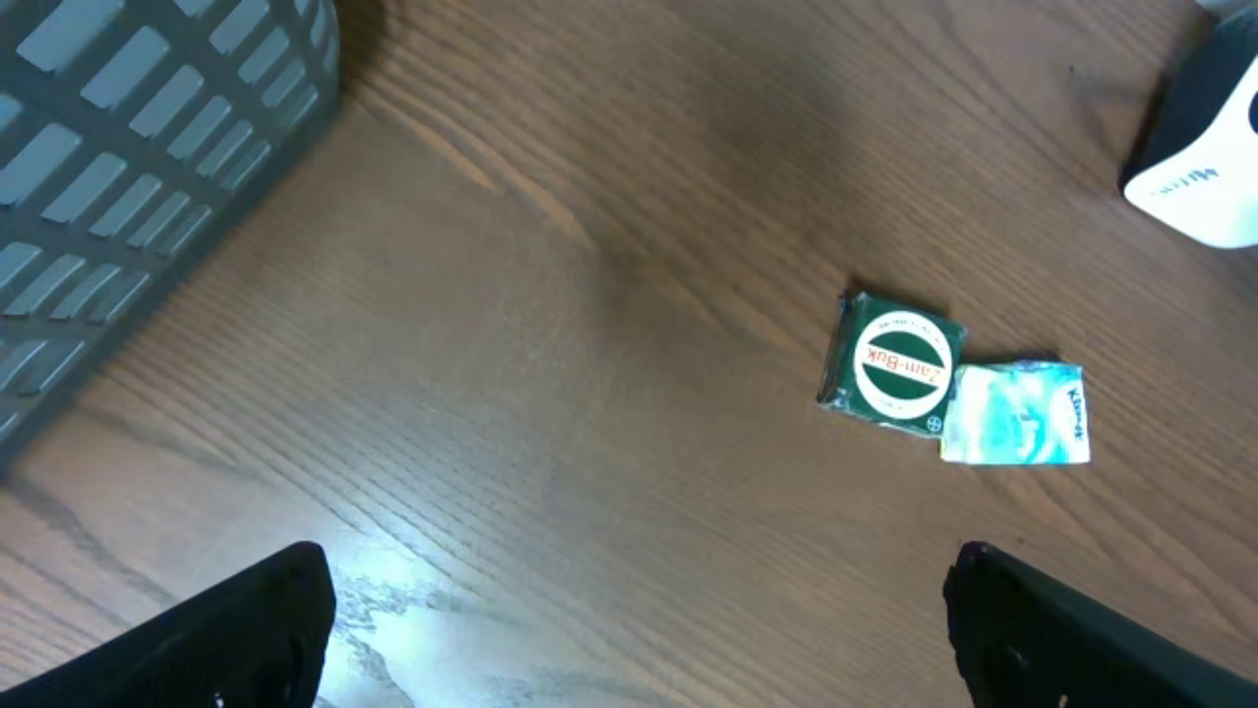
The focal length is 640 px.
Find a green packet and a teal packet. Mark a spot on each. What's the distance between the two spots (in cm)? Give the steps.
Green packet: pixel (893, 354), depth ≈ 33.1 cm
Teal packet: pixel (1015, 423), depth ≈ 33.2 cm
Difference in the image plane ≈ 7.4 cm
Depth difference = 33.2 - 33.1 = 0.1 cm
Straight-line distance = sqrt(difference in the image plane^2 + depth difference^2) = sqrt(7.4^2 + 0.1^2) = 7.4 cm
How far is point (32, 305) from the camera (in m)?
0.22
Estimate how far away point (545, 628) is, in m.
0.32
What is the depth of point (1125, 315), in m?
0.38
